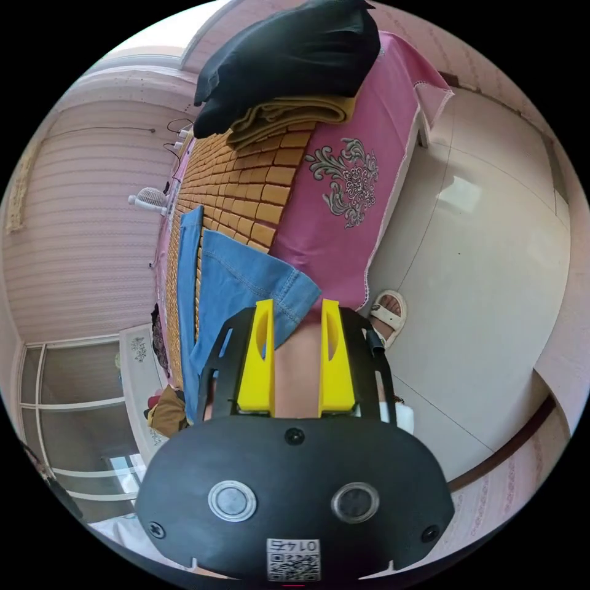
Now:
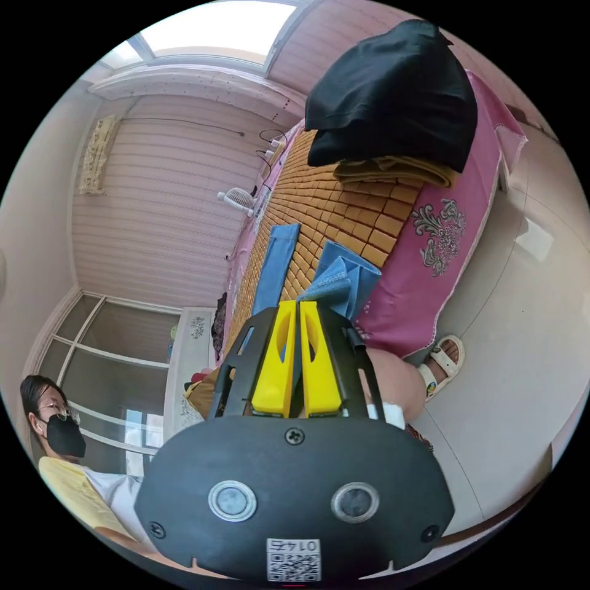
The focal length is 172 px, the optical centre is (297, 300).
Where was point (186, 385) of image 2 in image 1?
[145, 412]
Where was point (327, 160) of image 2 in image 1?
[214, 125]
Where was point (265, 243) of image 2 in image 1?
[177, 238]
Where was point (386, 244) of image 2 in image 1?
[280, 197]
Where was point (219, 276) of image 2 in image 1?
[145, 287]
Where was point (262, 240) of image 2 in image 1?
[175, 236]
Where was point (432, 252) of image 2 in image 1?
[340, 197]
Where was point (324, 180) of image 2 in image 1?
[222, 154]
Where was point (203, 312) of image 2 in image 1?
[139, 331]
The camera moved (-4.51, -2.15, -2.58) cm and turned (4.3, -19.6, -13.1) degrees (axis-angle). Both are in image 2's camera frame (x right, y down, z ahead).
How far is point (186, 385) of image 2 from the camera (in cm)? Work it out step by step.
Same point in image 1: (145, 412)
Lens distortion: too large to triangulate
Depth by eye ≈ 93.5 cm
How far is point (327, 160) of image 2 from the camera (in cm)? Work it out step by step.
Same point in image 1: (214, 125)
Lens distortion: too large to triangulate
Depth by eye ≈ 19.2 cm
